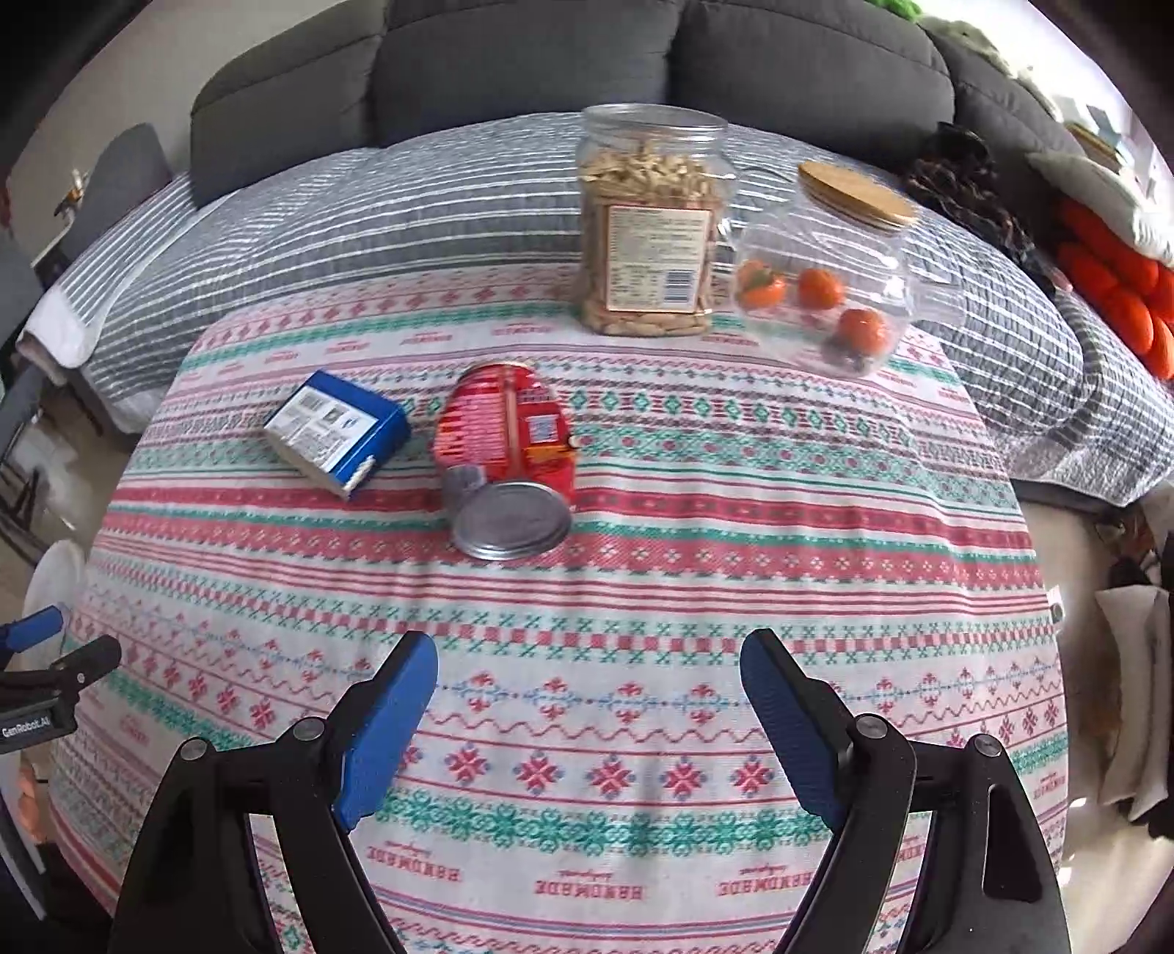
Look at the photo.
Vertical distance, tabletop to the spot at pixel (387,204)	2.2 in
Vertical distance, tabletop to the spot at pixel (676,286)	1.6 in
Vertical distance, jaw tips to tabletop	2.1 in
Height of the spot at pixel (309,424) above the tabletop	1.0 in
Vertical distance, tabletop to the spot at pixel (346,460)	0.9 in
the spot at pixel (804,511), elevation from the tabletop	0.0 in
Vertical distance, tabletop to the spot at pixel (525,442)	1.1 in
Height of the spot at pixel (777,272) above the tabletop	1.3 in
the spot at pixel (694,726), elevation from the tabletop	0.0 in
